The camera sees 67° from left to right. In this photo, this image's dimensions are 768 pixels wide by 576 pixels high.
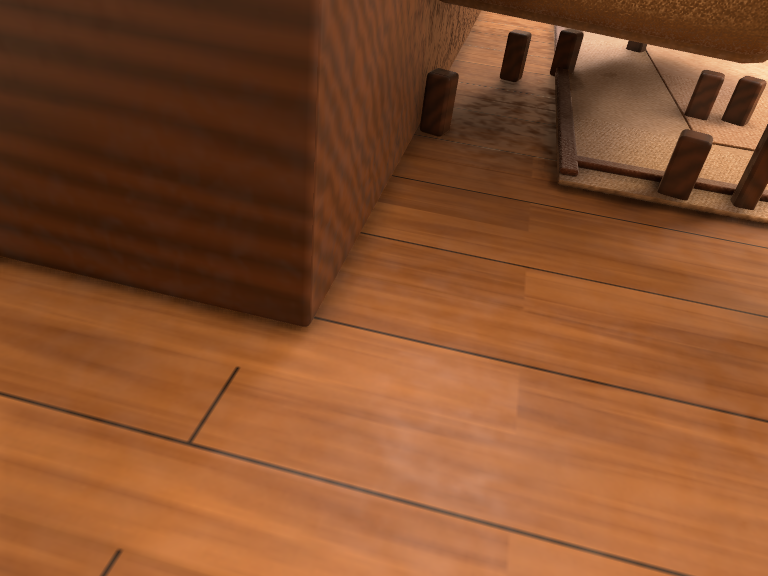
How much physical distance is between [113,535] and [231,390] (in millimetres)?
194

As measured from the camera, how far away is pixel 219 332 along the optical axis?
0.75m

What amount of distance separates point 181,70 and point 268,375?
1.140ft

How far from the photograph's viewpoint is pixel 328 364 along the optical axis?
2.359ft

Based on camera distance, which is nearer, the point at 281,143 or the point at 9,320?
the point at 281,143

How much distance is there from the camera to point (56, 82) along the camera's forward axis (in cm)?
64.4

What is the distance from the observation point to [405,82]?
3.546 feet

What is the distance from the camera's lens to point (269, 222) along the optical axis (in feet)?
2.24

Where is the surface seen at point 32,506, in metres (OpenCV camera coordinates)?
(-0.320, 0.199, 0.532)

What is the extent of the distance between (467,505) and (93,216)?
0.57m

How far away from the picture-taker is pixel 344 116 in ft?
2.32

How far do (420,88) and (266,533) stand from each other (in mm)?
1022

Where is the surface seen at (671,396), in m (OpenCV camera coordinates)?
(0.360, 0.136, 0.734)

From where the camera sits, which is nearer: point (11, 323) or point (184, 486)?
point (184, 486)

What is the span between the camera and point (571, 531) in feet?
1.86

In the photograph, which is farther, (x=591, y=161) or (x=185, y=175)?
(x=591, y=161)

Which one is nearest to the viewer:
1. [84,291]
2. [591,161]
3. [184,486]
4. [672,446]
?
[184,486]

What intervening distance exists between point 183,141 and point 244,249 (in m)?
0.14

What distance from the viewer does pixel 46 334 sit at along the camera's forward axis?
71.3 centimetres

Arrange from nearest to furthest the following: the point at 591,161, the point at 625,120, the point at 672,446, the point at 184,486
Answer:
1. the point at 184,486
2. the point at 672,446
3. the point at 591,161
4. the point at 625,120

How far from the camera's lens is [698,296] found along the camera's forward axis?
0.93 metres

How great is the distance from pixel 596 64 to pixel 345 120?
1.61 meters

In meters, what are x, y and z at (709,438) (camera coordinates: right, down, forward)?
(0.379, 0.175, 0.682)
